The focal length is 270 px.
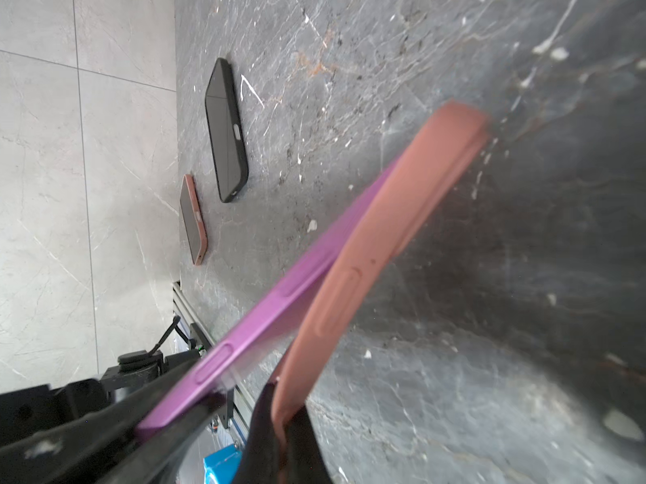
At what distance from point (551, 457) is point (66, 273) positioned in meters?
0.75

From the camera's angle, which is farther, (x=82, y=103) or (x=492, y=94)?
(x=82, y=103)

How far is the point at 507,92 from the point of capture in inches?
4.52

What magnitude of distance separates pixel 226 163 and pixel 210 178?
0.316ft

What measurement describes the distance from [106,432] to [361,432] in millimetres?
147

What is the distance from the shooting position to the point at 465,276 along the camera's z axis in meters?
0.13

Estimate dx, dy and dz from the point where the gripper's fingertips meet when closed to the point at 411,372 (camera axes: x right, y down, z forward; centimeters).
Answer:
(6.0, 1.3, 5.7)

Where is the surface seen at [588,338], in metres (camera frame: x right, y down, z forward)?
(0.084, 0.029, 0.102)

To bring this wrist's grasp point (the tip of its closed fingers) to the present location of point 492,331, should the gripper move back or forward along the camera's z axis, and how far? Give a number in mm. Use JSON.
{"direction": "forward", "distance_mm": 29}

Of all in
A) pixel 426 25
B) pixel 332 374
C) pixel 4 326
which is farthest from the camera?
pixel 4 326

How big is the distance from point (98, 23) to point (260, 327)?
0.76 meters

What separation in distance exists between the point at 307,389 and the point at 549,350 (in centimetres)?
9.1

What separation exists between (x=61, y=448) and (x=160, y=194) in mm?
645

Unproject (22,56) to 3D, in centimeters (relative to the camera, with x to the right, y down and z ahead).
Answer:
(-56.3, -32.8, 42.7)

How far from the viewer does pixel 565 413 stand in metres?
0.11

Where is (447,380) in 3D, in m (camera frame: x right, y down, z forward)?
(0.056, 0.061, 0.137)

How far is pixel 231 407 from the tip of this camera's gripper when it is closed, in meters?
0.32

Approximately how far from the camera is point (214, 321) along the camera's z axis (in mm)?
403

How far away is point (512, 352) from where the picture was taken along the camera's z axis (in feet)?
0.39

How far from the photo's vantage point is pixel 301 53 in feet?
0.68

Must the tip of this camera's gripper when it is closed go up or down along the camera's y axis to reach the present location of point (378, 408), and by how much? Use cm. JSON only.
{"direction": "down", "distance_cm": 4.2}

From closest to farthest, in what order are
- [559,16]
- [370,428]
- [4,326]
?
[559,16] → [370,428] → [4,326]

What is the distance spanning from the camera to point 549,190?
10.7 cm

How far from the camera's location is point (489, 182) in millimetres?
120

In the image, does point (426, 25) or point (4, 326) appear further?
point (4, 326)

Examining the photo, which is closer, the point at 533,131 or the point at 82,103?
the point at 533,131

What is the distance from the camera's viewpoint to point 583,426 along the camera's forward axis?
0.10 meters
